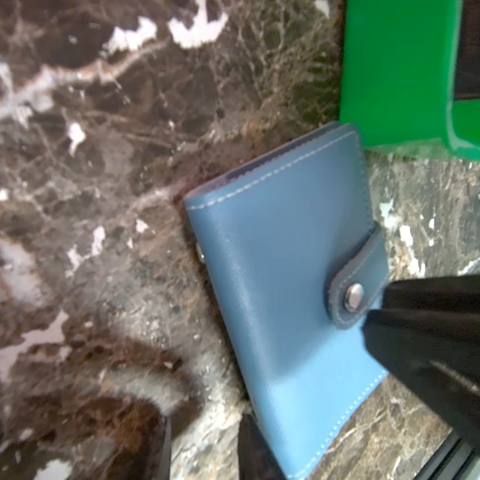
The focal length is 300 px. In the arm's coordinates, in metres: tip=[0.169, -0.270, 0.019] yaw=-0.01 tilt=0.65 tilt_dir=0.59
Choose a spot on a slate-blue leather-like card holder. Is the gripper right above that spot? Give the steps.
Slate-blue leather-like card holder: pixel (289, 233)
Where the gripper would land: (184, 418)
Gap right in the image ≈ 0.027 m
Gap up in the image ≈ 0.057 m
Image right, in the arm's axes = (cos(yaw), sin(yaw)) = (cos(-0.01), sin(-0.01)) = (1.000, -0.010)
Image up, in the arm's axes = (-sin(yaw), cos(yaw)) = (0.010, 1.000)
Move = gap right · image right + gap up · image up = 0.027 · (1.000, -0.010) + 0.057 · (0.010, 1.000) = (0.028, 0.057) m
New position = tip + move = (0.169, -0.270) + (0.028, 0.057) = (0.197, -0.213) m
Length of the move = √(0.028² + 0.057²) = 0.064 m
Lined up (within 0.02 m)? 0.064 ≥ 0.02, so no
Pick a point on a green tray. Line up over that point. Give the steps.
Green tray: pixel (399, 105)
Where the gripper would land: (184, 418)
Gap right in the image ≈ 0.064 m
Gap up in the image ≈ 0.096 m
Image right, in the arm's axes = (cos(yaw), sin(yaw)) = (cos(-0.01), sin(-0.01)) = (1.000, -0.010)
Image up, in the arm's axes = (-sin(yaw), cos(yaw)) = (0.010, 1.000)
Move = gap right · image right + gap up · image up = 0.064 · (1.000, -0.010) + 0.096 · (0.010, 1.000) = (0.065, 0.095) m
New position = tip + move = (0.169, -0.270) + (0.065, 0.095) = (0.234, -0.175) m
Length of the move = √(0.065² + 0.095²) = 0.115 m
Lined up before the move (within 0.02 m)? 0.115 ≥ 0.02, so no
